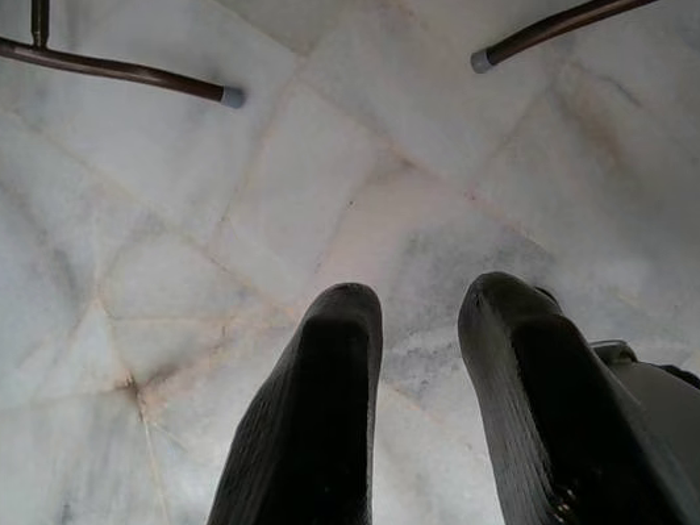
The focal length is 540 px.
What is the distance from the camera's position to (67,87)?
843 mm

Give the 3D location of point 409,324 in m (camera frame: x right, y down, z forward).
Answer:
(0.076, 0.078, 0.685)

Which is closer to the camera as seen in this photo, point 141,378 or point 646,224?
point 646,224

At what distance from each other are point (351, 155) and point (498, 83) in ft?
0.666

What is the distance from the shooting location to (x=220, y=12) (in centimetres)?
76.6

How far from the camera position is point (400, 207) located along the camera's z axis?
69.0cm

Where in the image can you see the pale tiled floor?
[155, 198]

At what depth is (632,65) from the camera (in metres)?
0.629

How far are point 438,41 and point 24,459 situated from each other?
2.761ft

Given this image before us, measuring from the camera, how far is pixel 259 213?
0.741 m

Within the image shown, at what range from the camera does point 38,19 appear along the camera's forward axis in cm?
69.1

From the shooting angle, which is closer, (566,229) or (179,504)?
(566,229)

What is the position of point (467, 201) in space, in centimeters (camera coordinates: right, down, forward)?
(14.6, -7.5, 66.9)

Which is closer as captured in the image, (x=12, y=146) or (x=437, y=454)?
(x=437, y=454)

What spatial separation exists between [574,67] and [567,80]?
0.058ft

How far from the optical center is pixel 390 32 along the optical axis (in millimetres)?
699

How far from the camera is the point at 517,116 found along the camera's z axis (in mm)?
658

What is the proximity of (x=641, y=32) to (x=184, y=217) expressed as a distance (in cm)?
62.9
